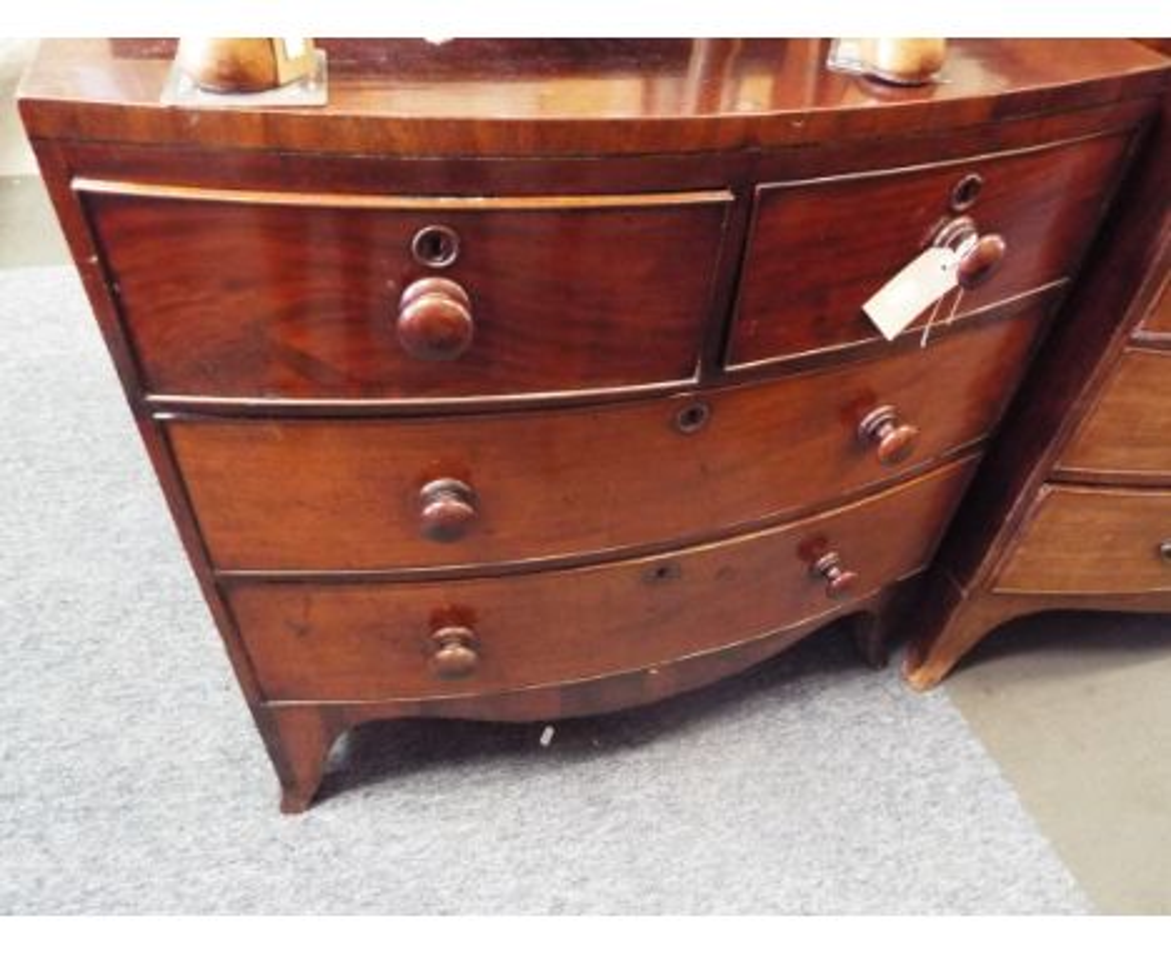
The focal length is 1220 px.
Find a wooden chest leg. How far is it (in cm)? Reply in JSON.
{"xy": [954, 629], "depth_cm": 135.2}
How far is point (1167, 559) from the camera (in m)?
1.29
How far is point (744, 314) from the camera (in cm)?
87.1
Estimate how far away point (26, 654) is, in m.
1.39
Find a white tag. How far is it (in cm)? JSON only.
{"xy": [912, 291], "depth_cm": 91.6}
